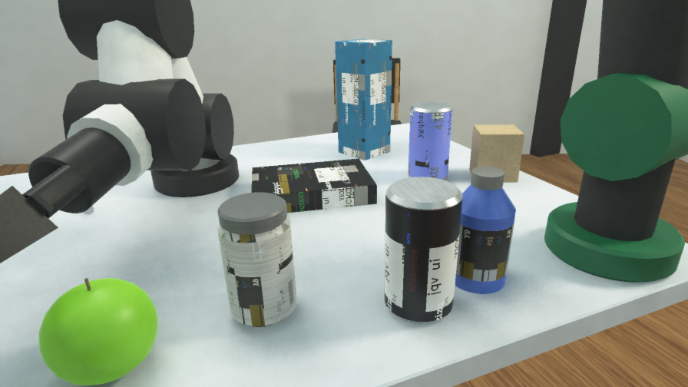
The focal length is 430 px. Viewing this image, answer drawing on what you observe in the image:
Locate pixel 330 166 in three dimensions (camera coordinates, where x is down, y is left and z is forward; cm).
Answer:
(-4.5, 2.2, 71.0)

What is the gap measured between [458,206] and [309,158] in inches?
20.32

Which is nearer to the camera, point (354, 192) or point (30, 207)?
point (30, 207)

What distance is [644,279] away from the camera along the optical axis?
1.453ft

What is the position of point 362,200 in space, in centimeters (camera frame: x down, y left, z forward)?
(1.1, -2.8, 63.6)

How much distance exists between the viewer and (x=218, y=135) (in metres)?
0.68

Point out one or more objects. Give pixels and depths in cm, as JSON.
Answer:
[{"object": "book", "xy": [317, 184], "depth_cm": 63.7}, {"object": "can", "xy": [421, 248], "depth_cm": 36.4}, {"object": "box", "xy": [497, 149], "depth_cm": 68.7}]

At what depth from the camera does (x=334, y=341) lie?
381mm

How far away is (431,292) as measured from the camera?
0.38 m

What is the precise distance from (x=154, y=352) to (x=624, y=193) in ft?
1.55

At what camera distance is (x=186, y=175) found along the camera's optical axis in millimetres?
674

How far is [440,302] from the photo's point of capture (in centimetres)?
38.9

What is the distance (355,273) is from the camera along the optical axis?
0.48 meters

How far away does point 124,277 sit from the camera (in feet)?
1.58

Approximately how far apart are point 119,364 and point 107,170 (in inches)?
7.46

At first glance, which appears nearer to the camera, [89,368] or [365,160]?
[89,368]

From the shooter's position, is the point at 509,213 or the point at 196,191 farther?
the point at 196,191

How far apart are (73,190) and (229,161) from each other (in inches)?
14.19
